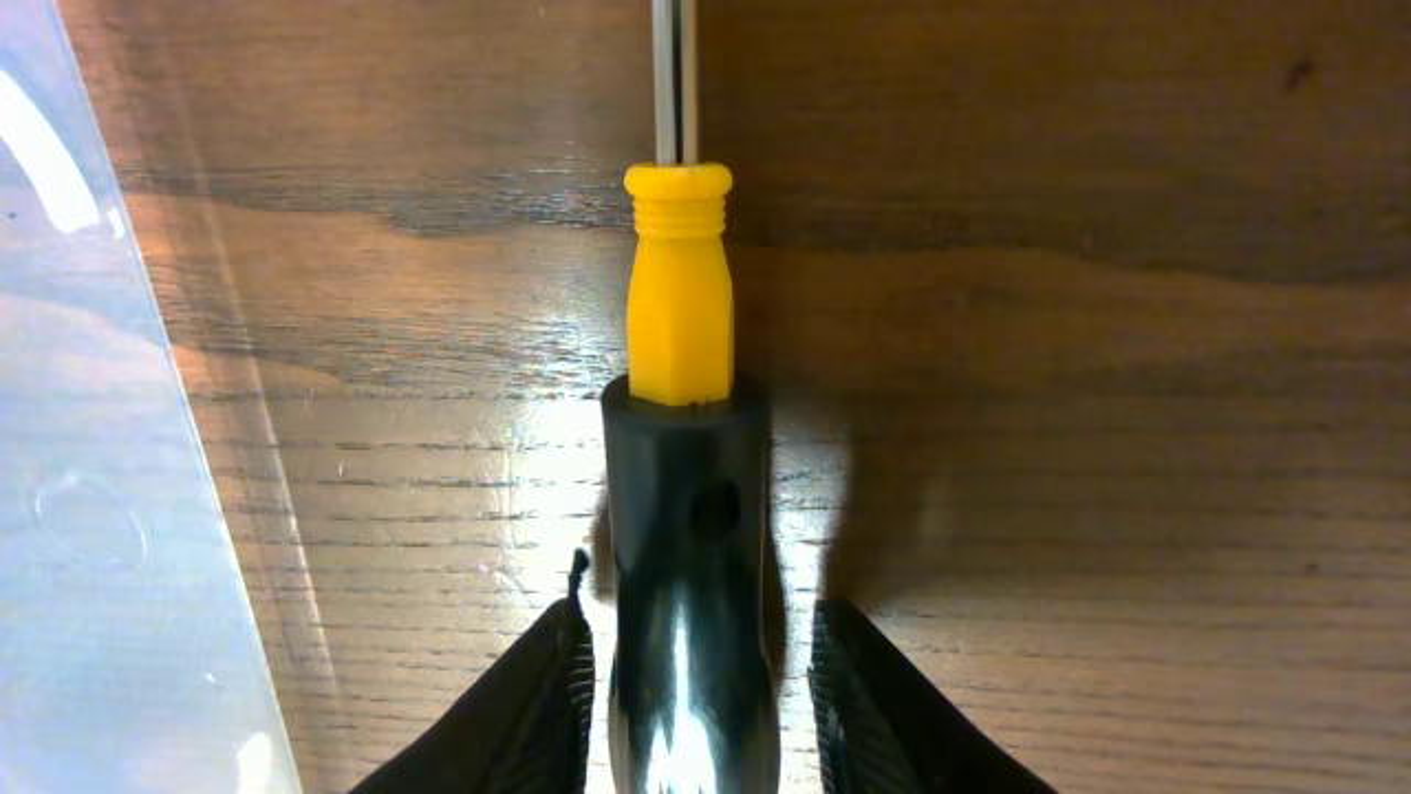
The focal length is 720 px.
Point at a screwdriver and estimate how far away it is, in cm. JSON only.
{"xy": [693, 717], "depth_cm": 8.3}
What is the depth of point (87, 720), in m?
0.13
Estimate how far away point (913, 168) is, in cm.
7.6
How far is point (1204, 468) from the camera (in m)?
0.08
